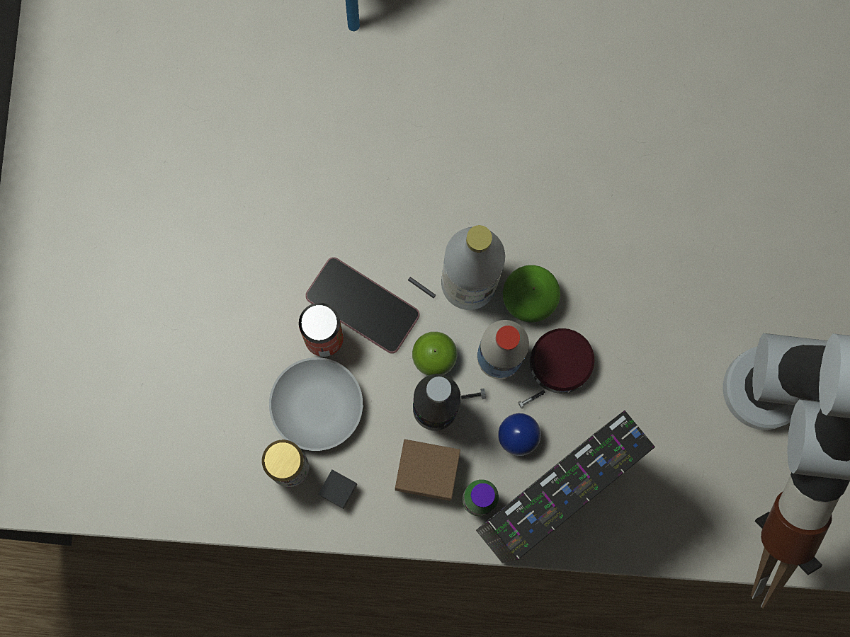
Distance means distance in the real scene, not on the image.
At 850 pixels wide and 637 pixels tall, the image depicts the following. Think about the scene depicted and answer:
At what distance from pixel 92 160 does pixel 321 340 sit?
1.452 ft

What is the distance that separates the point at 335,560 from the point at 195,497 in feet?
2.554

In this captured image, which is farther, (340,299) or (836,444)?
(340,299)

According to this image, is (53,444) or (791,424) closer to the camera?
(791,424)

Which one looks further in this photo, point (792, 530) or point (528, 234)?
point (528, 234)

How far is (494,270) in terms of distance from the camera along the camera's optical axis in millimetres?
2068

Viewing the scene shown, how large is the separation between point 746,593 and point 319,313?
3.945ft

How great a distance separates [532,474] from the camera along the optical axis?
2.229m

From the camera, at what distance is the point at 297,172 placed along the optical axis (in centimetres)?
228.9

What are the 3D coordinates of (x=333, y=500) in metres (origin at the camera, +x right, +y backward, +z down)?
(-0.120, -2.182, 0.239)

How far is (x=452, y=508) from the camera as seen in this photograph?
7.283ft

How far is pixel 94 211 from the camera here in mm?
2276

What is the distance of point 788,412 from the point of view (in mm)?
2212

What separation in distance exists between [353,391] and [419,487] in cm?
16.1

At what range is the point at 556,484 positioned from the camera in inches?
75.79

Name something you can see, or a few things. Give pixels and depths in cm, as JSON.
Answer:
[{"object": "bottle", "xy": [502, 349], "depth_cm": 208.3}]

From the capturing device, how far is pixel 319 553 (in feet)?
9.708

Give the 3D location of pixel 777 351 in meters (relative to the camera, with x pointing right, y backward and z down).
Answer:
(0.429, -2.023, 0.040)
